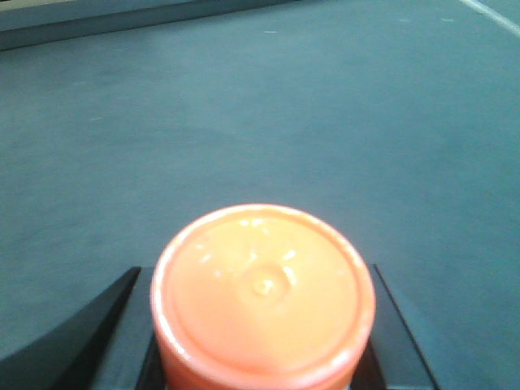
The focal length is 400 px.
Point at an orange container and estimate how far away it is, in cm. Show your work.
Position in the image: (262, 298)
Edge pixels: (151, 297), (374, 297)
Apparent span = 374 − 151 = 223 px
Physical span ≈ 4.7 cm
Distance from the camera = focal length × physical span / apparent span = 400 × 4.7 / 223 = 8.4 cm
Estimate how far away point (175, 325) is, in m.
0.081
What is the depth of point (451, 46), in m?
0.816
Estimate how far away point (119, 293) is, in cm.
9.8
